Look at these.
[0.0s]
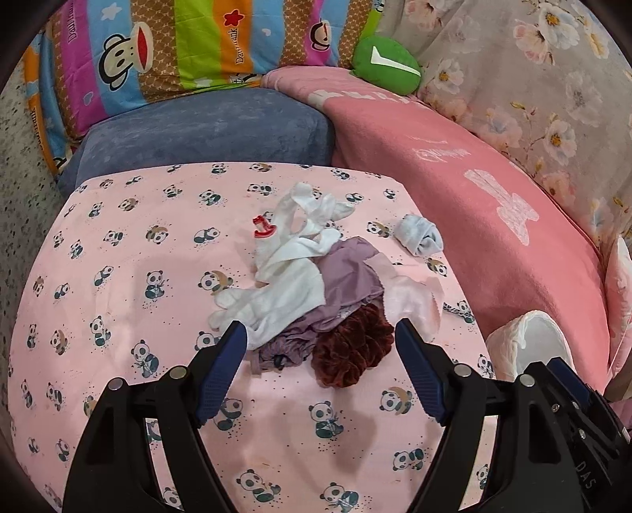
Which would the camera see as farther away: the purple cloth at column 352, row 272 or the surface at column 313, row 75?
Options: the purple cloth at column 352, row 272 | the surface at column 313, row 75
the surface at column 313, row 75

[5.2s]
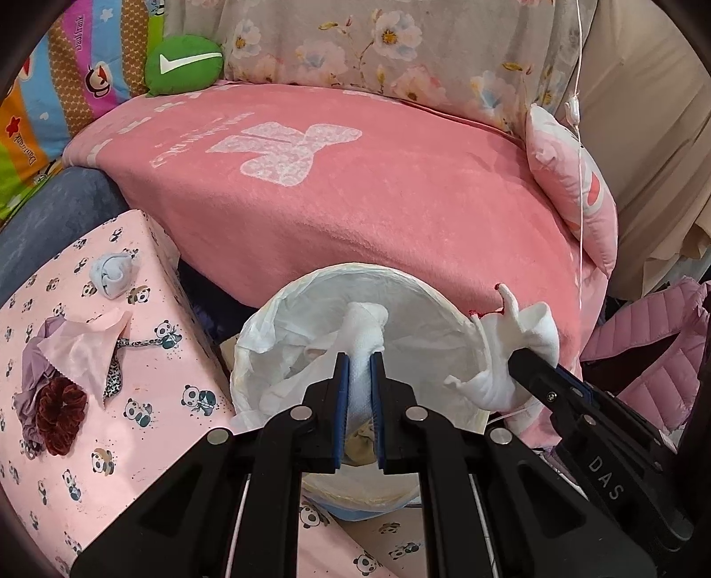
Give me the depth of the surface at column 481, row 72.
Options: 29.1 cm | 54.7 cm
54.7 cm

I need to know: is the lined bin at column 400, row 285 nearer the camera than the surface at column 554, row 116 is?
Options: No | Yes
Yes

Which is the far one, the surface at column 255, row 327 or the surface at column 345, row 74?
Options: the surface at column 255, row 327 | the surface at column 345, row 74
the surface at column 345, row 74

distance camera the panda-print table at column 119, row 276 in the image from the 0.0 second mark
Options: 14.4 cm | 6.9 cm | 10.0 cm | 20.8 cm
20.8 cm

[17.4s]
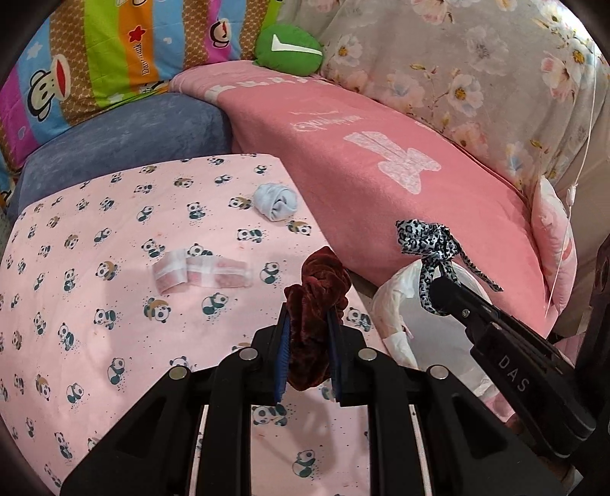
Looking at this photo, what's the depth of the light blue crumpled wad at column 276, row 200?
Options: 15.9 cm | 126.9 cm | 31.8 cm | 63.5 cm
31.8 cm

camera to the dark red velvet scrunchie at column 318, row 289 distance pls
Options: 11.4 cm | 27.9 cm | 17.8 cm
11.4 cm

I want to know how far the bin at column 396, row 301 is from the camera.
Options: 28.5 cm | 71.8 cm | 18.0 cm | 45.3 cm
28.5 cm

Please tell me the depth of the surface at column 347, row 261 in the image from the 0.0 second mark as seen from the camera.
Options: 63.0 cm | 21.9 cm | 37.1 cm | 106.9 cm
21.9 cm

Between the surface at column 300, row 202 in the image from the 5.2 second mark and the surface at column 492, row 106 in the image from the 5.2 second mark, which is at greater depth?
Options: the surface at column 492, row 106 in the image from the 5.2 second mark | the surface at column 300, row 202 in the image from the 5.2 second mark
the surface at column 492, row 106 in the image from the 5.2 second mark

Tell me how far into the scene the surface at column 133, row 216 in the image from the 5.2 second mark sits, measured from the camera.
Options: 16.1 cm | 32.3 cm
32.3 cm

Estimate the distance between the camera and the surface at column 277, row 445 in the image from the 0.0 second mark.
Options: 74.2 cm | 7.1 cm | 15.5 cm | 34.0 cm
15.5 cm

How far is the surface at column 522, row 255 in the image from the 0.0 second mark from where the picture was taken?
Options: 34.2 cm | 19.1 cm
34.2 cm

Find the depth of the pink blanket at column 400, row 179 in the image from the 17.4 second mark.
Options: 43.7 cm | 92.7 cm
43.7 cm

